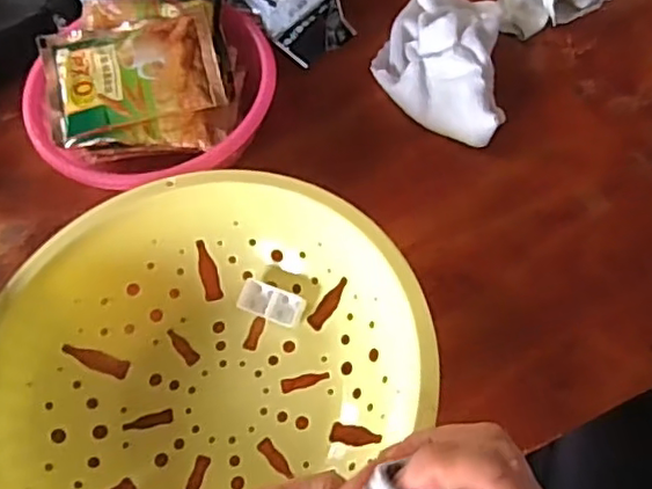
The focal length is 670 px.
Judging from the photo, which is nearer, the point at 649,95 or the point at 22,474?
the point at 22,474

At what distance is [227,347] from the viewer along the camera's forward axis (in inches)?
17.73

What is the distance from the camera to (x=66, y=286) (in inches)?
17.31

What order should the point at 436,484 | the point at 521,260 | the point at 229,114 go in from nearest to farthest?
the point at 436,484
the point at 521,260
the point at 229,114

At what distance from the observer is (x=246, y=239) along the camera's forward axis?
45.6cm

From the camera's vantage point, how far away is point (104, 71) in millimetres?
480

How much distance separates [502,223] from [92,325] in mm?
274

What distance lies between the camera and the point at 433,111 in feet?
1.622

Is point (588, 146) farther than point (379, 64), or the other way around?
point (379, 64)

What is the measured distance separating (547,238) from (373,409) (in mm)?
167

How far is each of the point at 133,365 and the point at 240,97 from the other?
202 millimetres

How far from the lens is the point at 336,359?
434 millimetres

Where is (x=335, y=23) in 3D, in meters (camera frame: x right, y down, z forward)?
(0.008, -0.165, 0.500)

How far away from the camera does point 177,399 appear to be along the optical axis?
44.2cm

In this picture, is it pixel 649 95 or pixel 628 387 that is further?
pixel 649 95

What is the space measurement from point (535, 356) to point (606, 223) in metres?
0.109

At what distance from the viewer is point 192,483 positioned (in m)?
0.417

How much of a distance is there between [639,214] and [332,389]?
0.239m

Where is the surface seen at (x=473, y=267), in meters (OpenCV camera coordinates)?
(0.100, 0.015, 0.447)

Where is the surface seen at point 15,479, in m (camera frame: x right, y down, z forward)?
(-0.163, 0.124, 0.395)

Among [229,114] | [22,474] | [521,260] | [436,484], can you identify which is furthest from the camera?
[229,114]

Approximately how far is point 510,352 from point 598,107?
210 millimetres

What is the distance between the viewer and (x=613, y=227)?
44.5 cm
